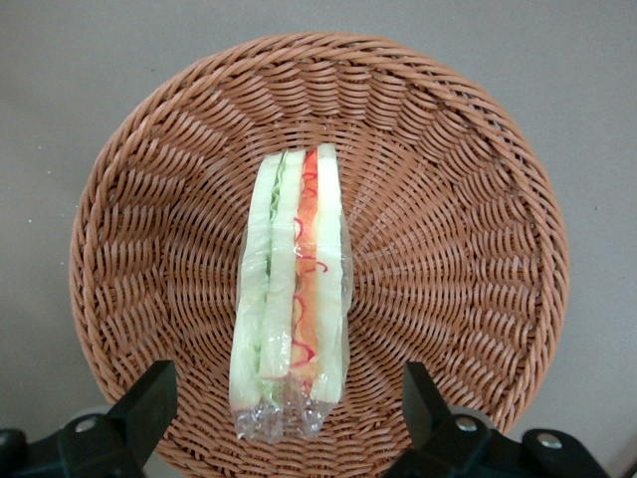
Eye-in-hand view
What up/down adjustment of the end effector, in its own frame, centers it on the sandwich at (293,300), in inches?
Up by 1.0in

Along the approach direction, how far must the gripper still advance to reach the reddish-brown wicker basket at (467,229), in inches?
4.2in

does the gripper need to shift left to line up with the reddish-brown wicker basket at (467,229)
No

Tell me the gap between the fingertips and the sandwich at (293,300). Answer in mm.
29mm

